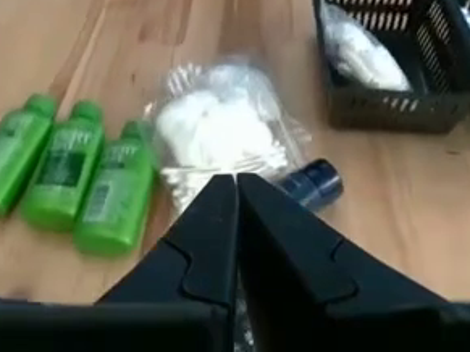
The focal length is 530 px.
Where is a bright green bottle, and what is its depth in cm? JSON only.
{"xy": [109, 228], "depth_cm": 30.5}
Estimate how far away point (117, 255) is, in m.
0.311
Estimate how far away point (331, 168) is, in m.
0.335
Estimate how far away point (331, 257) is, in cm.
6.8
